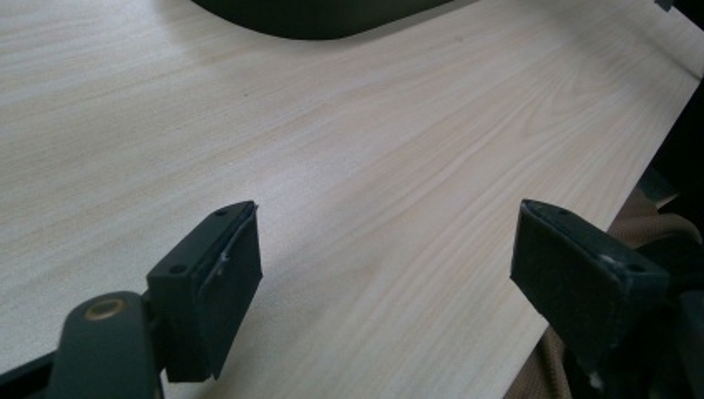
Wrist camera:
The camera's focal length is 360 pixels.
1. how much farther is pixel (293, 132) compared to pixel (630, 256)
9.6 centimeters
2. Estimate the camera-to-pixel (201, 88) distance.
16.0 centimeters
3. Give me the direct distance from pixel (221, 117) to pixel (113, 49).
5.4 centimeters
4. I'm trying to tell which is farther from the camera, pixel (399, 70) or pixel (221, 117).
pixel (399, 70)
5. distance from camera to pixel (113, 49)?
15.3 centimeters
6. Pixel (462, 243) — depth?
16.8 centimeters
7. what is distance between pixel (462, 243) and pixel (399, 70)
10.7 centimeters
